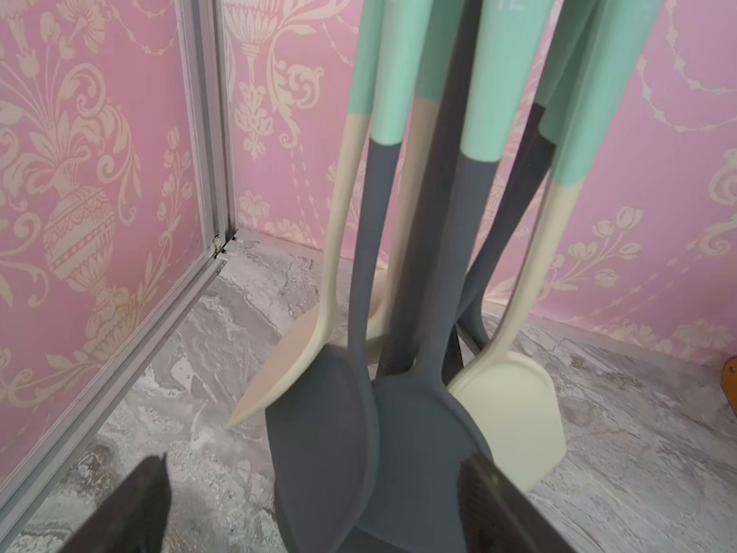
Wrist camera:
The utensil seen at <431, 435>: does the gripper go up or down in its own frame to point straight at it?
down
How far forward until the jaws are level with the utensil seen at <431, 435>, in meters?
0.077
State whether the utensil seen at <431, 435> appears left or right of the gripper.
right
